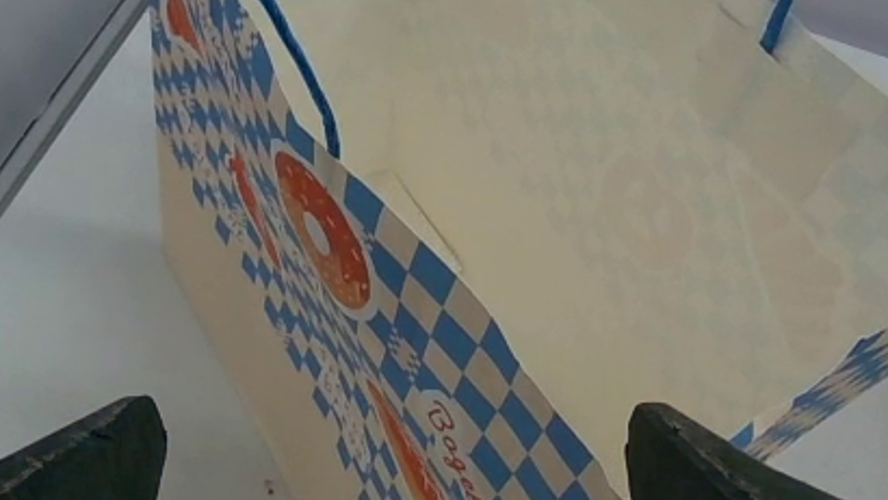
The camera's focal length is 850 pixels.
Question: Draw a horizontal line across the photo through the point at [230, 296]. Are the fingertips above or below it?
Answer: below

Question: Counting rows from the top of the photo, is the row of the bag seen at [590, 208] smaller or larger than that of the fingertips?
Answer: smaller

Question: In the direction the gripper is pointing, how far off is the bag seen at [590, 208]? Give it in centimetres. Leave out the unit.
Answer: 19.6

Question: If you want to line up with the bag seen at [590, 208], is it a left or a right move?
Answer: right

